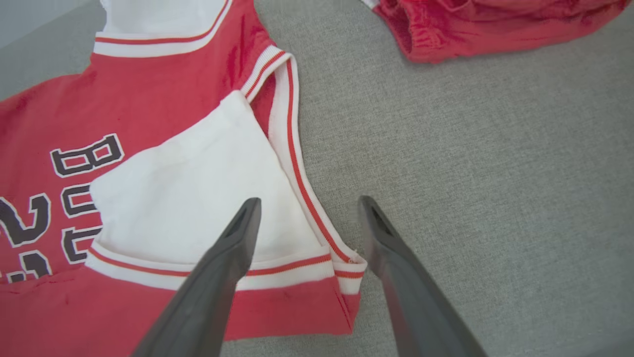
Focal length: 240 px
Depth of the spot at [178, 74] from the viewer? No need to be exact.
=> approx. 20 centimeters
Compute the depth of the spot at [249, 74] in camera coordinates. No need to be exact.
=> approx. 17 centimeters
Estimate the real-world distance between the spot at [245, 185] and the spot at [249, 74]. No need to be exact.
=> approx. 8 centimeters
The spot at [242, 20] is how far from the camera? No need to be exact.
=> approx. 18 centimeters
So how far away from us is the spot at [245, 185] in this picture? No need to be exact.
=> approx. 16 centimeters
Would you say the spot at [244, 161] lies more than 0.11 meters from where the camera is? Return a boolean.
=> true
